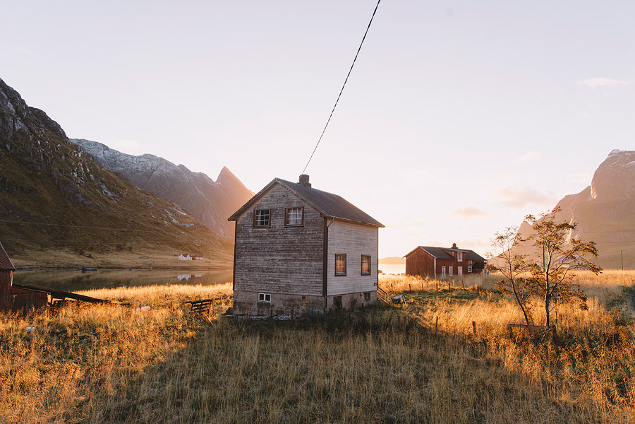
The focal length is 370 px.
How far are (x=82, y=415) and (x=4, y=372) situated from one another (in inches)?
170

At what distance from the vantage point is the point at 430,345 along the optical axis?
41.2 feet

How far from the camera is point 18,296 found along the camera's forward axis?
21.1 meters

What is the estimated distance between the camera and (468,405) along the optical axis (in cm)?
793

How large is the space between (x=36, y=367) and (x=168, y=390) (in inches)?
188

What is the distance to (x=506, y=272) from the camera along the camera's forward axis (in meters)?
17.0

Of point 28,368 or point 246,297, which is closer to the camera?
point 28,368

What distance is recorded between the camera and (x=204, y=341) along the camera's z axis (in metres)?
13.8

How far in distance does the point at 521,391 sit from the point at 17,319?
75.8 feet

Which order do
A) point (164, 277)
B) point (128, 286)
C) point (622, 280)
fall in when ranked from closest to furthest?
point (622, 280), point (128, 286), point (164, 277)

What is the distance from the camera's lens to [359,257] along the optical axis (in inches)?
977

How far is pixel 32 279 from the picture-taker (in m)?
53.4

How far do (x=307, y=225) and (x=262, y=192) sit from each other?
3882 millimetres

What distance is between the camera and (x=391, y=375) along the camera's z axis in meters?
9.91

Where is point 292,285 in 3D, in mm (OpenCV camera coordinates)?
(-1482, 4320, 21844)

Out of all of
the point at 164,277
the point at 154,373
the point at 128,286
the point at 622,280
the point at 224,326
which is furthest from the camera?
the point at 164,277

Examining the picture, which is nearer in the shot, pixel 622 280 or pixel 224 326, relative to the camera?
pixel 224 326

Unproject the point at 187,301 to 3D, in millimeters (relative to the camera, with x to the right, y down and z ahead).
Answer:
(-9761, 6693, 27688)

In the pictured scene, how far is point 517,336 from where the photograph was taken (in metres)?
13.1

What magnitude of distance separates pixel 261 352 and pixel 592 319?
13650 mm

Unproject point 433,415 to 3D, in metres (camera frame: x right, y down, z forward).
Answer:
(2.33, 4.08, 7.42)

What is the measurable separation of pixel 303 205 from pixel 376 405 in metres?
14.9

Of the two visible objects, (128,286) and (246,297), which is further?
(128,286)
